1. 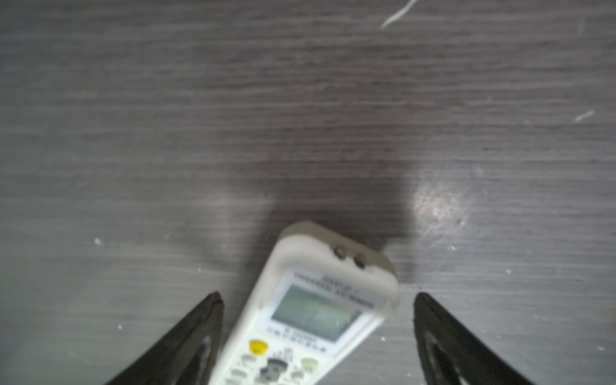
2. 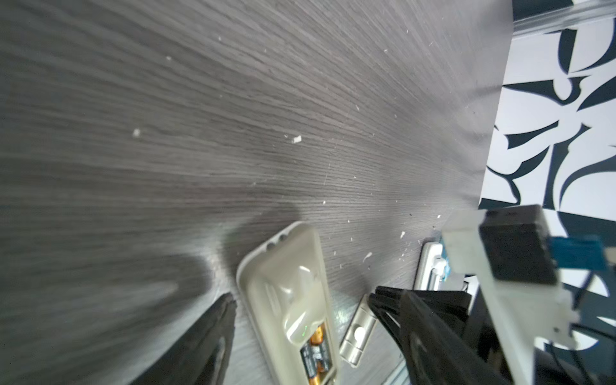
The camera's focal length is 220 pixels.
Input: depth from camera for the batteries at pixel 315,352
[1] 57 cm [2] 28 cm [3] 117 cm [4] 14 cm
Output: 4
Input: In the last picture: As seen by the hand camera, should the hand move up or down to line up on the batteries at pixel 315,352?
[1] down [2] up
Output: 1
